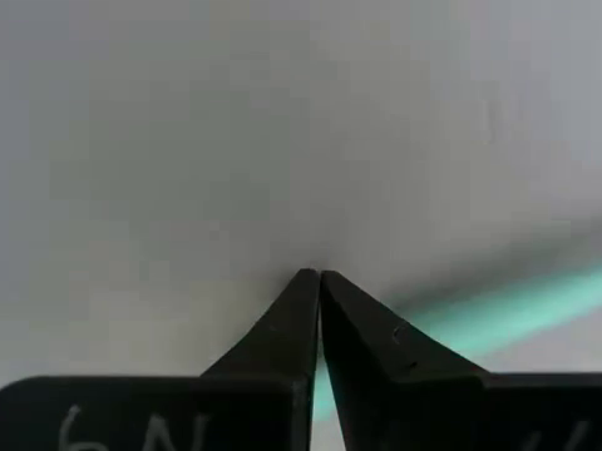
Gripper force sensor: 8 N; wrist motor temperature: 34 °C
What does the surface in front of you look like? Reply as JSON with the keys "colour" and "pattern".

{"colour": "grey", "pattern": "plain"}

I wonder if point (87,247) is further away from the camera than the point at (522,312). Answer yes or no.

No.

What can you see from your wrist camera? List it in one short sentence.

I can see my black gripper fingers and a blurry teal, stick-like object against a plain grey surface.

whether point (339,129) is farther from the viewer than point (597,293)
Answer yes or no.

No.

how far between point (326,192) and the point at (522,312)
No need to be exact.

3 inches.

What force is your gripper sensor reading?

8 N

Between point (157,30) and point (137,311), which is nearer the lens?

Point (157,30).

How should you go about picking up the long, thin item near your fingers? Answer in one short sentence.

Line your fingers up across its narrow width, then close them gently so it doesn't roll or slip.

